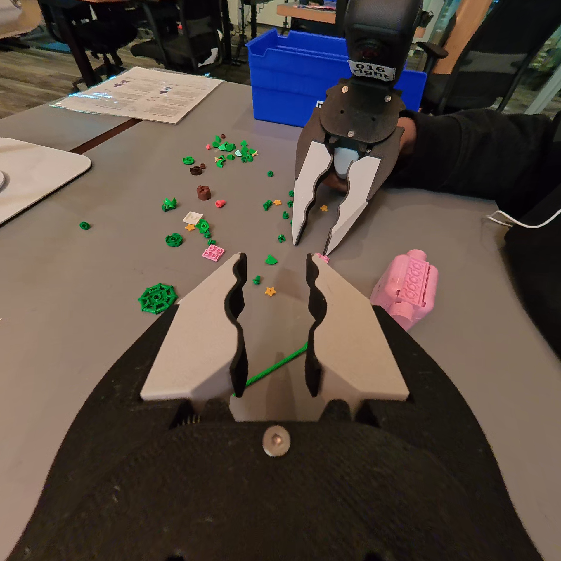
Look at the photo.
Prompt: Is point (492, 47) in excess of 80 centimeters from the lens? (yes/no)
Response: Yes.

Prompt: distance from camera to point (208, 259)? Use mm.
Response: That's 232 millimeters.

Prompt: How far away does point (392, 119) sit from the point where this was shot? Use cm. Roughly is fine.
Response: Point (392, 119) sits about 21 centimeters away.

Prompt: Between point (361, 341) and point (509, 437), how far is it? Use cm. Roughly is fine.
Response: About 18 centimeters apart.

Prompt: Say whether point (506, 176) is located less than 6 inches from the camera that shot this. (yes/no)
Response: No.

